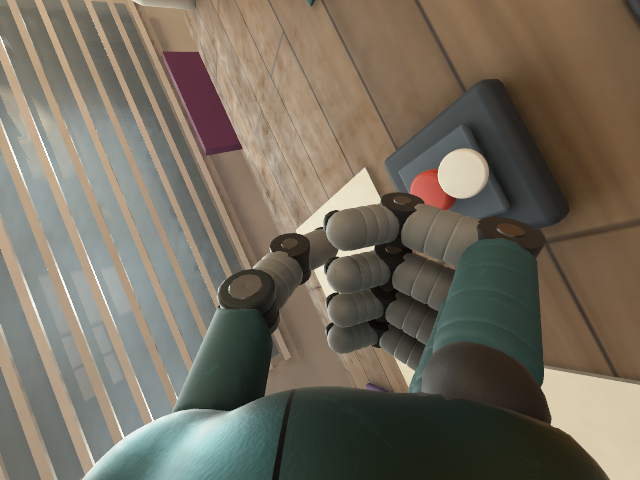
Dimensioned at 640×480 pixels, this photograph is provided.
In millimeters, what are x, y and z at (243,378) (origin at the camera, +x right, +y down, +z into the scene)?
(-23, 41, 72)

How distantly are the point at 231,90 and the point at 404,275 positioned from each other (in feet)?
2.17

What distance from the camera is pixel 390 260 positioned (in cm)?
10.0

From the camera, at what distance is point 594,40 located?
0.14m

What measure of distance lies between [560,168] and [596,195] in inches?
1.02

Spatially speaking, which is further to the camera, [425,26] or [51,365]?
[51,365]

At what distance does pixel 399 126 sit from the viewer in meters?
0.25

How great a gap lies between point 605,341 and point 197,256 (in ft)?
3.77

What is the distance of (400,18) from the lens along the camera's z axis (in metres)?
0.22

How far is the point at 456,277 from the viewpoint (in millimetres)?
66

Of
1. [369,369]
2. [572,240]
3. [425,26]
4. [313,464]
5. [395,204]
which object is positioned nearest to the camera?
[313,464]

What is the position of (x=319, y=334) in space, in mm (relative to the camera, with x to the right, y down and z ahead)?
(-3, 513, 1335)

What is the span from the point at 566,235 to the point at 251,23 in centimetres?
52.2

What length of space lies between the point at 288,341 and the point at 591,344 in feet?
3.61

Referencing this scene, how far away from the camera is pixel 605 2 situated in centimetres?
12.9

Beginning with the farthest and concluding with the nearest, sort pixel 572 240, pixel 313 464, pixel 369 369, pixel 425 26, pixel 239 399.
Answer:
pixel 369 369, pixel 425 26, pixel 572 240, pixel 239 399, pixel 313 464

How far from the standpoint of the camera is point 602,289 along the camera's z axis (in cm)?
17.0

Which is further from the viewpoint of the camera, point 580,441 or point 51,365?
point 51,365

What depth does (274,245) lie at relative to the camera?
4.90 inches

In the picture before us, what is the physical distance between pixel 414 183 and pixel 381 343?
12.9 cm

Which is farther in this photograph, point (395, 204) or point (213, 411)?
point (395, 204)

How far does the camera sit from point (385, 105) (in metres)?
0.26

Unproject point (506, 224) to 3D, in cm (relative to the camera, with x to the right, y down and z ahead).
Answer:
(5.7, -0.5, 7.5)
